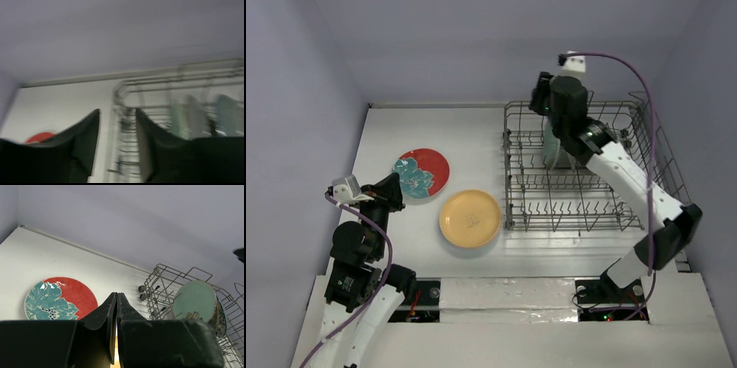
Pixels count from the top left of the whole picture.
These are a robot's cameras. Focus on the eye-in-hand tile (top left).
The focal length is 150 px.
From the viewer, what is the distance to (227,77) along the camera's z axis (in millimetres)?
508

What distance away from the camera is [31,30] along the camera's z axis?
49.0 centimetres

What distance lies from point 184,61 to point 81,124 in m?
0.540

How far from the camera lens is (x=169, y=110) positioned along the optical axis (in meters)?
0.504

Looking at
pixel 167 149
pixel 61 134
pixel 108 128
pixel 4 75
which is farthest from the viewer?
pixel 4 75

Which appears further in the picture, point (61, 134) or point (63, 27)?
point (63, 27)

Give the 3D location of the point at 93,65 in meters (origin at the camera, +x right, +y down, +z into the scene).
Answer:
(-0.119, -0.113, 0.616)

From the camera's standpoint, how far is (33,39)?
0.522 meters

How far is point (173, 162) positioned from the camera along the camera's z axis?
47mm

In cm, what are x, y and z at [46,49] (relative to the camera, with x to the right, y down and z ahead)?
(-28.6, -16.1, 56.4)

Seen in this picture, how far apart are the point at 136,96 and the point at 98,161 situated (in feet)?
0.848

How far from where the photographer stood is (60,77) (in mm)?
716

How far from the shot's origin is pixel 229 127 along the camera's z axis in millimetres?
431

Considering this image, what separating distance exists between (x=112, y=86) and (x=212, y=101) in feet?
1.185

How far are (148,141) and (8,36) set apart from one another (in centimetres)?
64.0

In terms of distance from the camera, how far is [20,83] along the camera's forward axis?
74.3 centimetres

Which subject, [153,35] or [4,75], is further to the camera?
[4,75]
